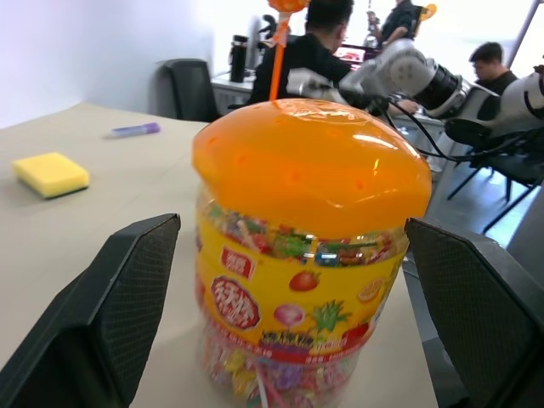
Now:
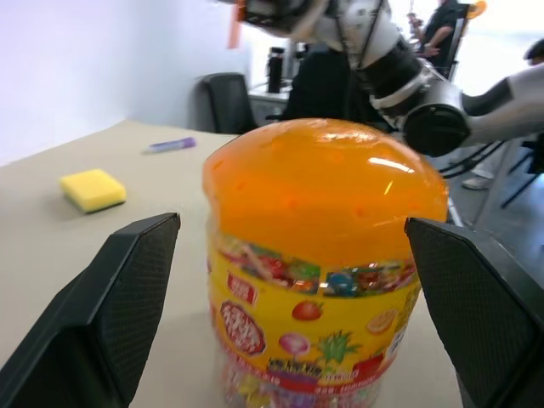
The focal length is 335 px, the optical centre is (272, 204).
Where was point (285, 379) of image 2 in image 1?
[277, 351]
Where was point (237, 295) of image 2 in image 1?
[232, 269]
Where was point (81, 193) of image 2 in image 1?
[39, 177]
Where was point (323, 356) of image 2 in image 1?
[316, 326]
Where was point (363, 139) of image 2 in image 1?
[355, 117]
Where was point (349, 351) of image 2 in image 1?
[340, 319]
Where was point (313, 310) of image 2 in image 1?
[310, 280]
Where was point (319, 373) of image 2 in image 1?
[310, 343]
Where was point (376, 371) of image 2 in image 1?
[361, 339]
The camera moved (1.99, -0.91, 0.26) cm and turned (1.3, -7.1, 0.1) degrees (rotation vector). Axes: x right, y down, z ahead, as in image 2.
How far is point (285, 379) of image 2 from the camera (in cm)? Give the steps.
Match in image 1: (277, 351)
Lens distortion: small
Without the rotation = (277, 351) rotated by (-1.3, 7.1, -0.1) degrees = (319, 362)
Shift in x = 319 - 285 = 34 px
Pixels from centre = 319 - 272 = 47 px
Depth = (focal length · move right - pixels from centre · move ahead) / shift = (335 · 1.99 - 47 · 0.26) / 34 = (666.65 - 12.22) / 34 = 654.43 / 34 = 19.2 cm
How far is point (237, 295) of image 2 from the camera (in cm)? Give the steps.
Match in image 1: (232, 269)
Lens distortion: small
Without the rotation = (232, 269) rotated by (-1.3, 7.1, -0.1) degrees = (274, 276)
Shift in x = 274 - 237 = 37 px
Pixels from centre = 274 - 272 = 2 px
Depth = (focal length · move right - pixels from centre · move ahead) / shift = (335 · 1.99 - 2 · 0.26) / 37 = (666.65 - 0.52) / 37 = 666.13 / 37 = 18.0 cm
